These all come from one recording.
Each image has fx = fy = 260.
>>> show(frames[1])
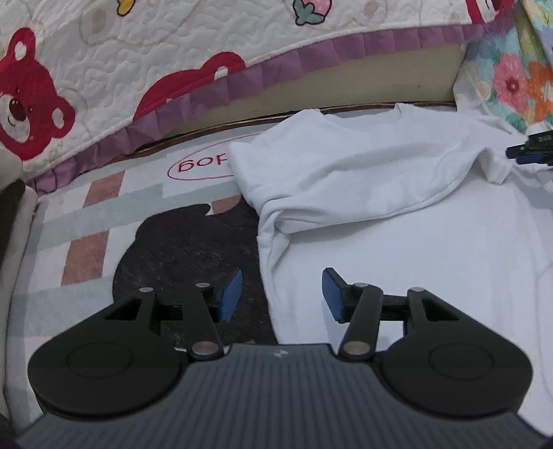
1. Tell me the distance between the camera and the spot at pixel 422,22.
32.1cm
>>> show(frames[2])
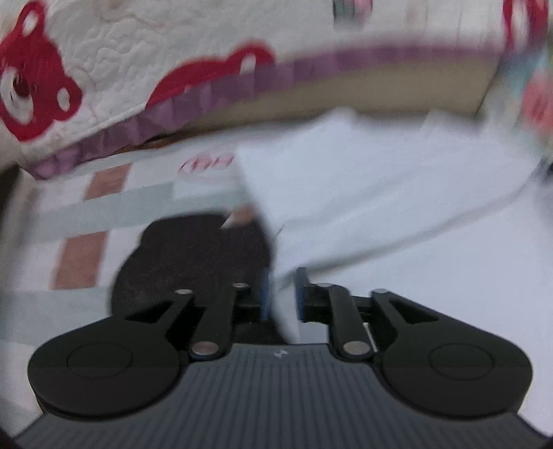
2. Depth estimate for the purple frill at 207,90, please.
32.4cm
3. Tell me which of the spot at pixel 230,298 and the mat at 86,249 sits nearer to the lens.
the spot at pixel 230,298
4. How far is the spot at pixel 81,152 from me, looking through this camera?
32.4cm
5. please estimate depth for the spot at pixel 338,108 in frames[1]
44.1cm
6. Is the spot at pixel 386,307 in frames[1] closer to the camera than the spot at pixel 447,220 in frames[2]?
yes
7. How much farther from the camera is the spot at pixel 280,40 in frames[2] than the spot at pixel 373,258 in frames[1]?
8.1cm
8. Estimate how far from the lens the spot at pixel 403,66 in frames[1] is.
40.6cm
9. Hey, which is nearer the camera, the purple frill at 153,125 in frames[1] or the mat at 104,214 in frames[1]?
the mat
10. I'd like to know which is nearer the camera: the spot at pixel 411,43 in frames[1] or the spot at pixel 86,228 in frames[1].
the spot at pixel 86,228 in frames[1]
